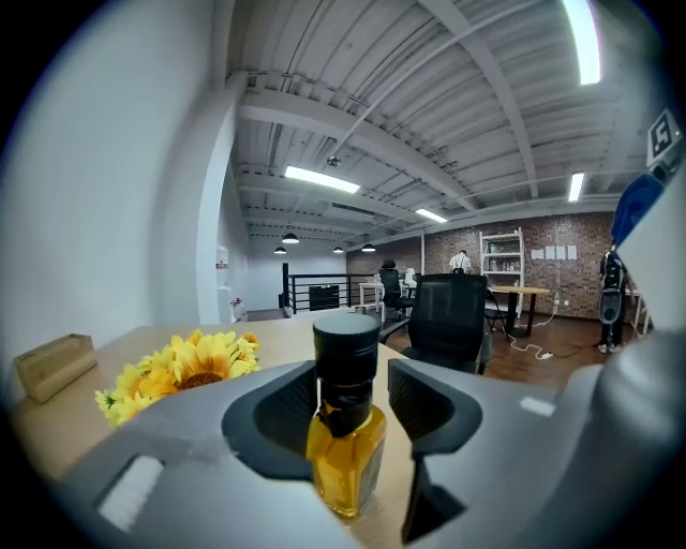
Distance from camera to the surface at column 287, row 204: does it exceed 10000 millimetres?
no
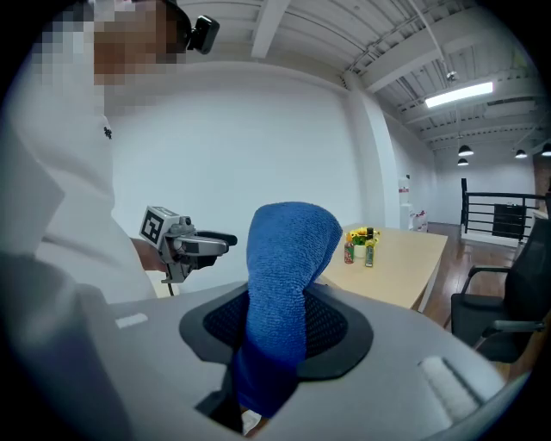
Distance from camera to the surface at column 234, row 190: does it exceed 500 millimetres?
yes
